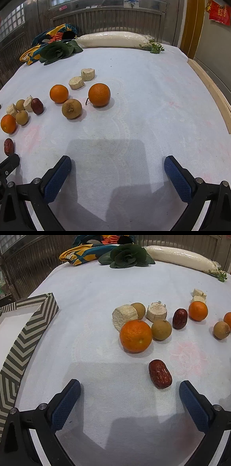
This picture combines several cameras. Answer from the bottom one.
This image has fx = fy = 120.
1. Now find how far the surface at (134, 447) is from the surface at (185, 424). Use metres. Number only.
0.051
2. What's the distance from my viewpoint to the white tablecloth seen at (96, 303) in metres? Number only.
0.194
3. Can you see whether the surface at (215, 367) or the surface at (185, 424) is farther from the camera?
surface at (215, 367)
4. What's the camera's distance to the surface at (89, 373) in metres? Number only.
0.125
